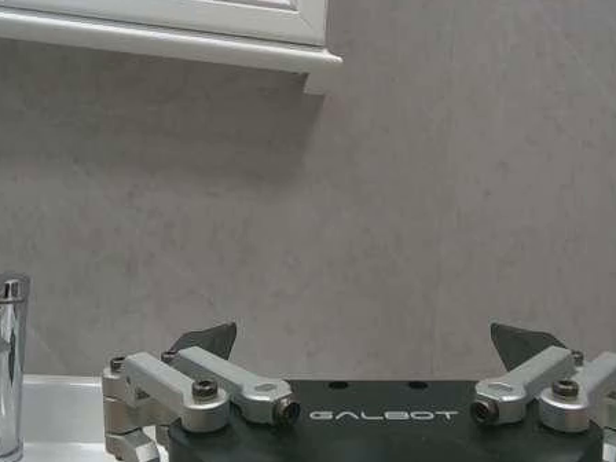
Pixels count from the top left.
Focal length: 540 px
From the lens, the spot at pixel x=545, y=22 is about 703 millimetres away.
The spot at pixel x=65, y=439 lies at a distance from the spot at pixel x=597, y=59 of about 826 millimetres.
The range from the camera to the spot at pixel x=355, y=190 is 681 millimetres.
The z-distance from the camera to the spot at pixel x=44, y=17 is 537 millimetres.
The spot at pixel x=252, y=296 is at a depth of 670 millimetres.
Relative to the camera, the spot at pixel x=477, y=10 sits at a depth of 693 millimetres.
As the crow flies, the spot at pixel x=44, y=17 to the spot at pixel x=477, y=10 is 519 millimetres.
